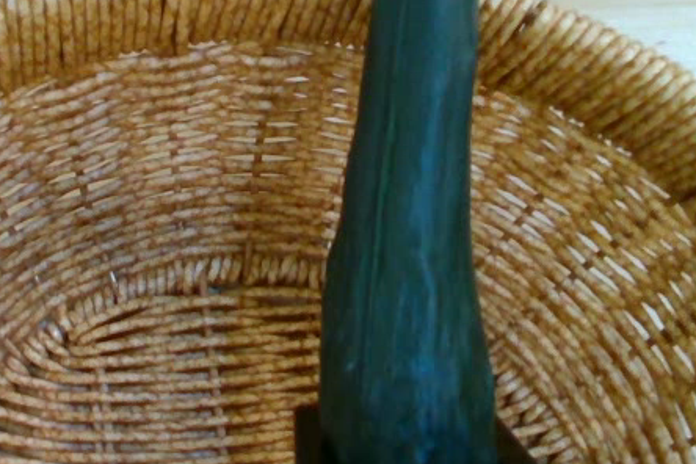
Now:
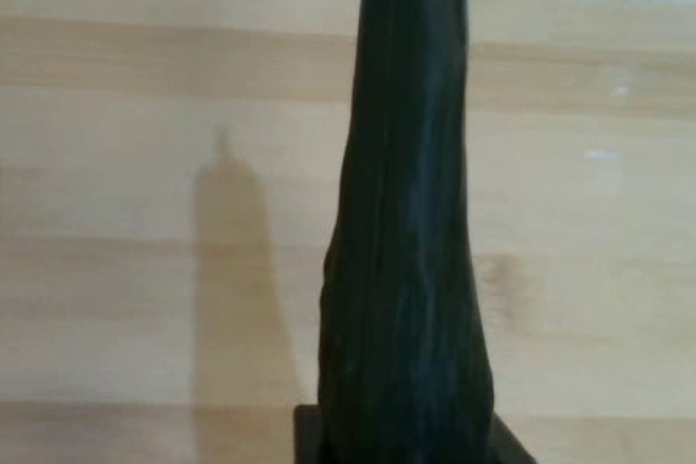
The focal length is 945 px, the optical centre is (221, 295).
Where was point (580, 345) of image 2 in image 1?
out of view
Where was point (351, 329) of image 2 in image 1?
moved
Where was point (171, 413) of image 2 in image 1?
out of view
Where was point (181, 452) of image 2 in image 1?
out of view
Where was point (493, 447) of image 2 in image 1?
on the gripper
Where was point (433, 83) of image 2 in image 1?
moved
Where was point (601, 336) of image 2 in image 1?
out of view
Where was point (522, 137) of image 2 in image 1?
out of view
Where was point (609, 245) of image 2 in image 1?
out of view
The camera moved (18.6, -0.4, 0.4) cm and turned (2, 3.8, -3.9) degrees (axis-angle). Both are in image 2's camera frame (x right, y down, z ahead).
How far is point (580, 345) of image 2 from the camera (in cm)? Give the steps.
In image 1: out of view, so can't triangulate
Estimated depth ≈ 27.6 cm
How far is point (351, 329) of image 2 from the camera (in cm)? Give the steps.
In image 1: it moved, so can't triangulate
Estimated depth ≈ 15.2 cm
